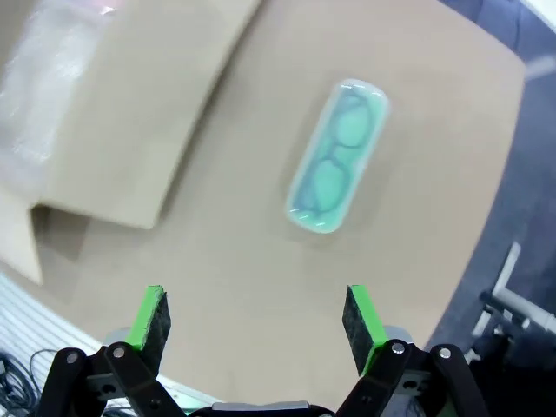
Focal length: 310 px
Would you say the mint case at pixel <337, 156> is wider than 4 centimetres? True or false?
true
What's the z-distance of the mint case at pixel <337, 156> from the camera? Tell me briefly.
The camera is separated from the mint case at pixel <337, 156> by 31.8 centimetres.
